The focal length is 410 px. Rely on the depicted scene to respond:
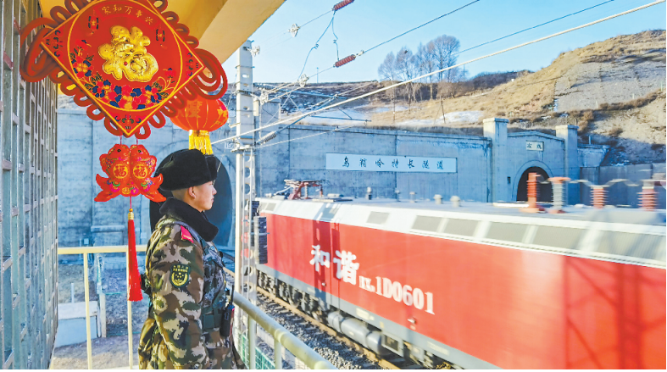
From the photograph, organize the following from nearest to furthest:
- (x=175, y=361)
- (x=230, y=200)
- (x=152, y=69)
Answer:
1. (x=175, y=361)
2. (x=152, y=69)
3. (x=230, y=200)

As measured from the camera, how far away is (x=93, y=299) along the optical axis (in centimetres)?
1038

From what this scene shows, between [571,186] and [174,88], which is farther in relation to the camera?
[571,186]

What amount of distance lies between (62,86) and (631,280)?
15.6 feet

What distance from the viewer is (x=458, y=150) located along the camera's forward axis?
2214 cm

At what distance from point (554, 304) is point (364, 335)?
3996mm

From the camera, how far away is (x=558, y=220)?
466 centimetres

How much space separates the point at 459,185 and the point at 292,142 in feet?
32.0

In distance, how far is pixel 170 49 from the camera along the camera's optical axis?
2461 millimetres

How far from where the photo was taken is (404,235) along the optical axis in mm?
6727

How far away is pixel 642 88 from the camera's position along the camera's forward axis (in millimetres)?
48344

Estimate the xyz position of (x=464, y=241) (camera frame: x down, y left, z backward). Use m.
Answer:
(0.77, -1.80, -5.62)

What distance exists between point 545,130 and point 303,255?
37701mm

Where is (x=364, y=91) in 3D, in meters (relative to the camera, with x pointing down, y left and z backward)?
(-15.47, -5.11, -66.81)

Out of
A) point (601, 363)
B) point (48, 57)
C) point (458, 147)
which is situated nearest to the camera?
point (48, 57)

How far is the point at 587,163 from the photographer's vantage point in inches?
1095

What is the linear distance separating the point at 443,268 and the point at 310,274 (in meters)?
4.25

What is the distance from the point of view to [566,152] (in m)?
24.6

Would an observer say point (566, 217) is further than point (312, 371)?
Yes

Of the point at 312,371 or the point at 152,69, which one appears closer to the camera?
the point at 312,371

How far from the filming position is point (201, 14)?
314cm

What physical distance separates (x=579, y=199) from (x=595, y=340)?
2498 centimetres

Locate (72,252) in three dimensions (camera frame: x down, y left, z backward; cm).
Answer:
(56, 221, -348)
